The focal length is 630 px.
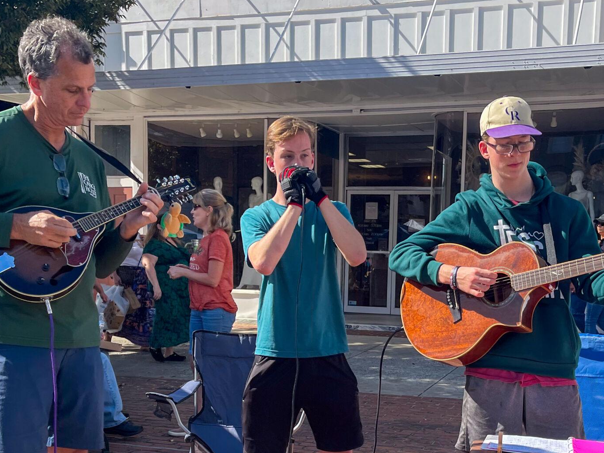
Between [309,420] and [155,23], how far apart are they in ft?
30.7

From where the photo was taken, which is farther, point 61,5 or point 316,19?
point 316,19

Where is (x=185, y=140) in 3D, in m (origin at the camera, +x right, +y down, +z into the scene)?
(-2.06, -1.52, 11.18)

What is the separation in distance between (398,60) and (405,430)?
16.0 feet

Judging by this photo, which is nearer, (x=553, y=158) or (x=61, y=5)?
(x=61, y=5)

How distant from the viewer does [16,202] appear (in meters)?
2.16

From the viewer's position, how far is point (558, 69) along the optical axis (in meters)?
7.66

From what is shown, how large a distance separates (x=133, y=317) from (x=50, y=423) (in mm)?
5601

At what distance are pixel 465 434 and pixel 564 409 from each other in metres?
0.38

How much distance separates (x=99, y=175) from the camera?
252 cm

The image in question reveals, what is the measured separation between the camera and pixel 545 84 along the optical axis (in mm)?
8446

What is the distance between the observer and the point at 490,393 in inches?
95.6

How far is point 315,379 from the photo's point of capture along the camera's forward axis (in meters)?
2.52

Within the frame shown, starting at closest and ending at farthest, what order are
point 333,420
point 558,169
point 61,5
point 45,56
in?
point 45,56 < point 333,420 < point 61,5 < point 558,169

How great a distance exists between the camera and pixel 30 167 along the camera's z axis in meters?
2.17

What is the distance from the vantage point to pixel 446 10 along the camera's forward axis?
30.5 ft

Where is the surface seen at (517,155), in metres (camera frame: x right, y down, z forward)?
(0.84, -0.28, 2.46)

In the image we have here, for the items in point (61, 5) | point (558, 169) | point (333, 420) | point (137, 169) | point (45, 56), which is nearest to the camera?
point (45, 56)

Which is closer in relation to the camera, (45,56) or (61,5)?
(45,56)

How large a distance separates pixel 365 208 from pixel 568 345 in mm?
8603

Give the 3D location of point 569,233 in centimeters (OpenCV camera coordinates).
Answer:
(106, 3, 250)

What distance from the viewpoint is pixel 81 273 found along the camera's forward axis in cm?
225

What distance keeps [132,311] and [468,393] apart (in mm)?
5786
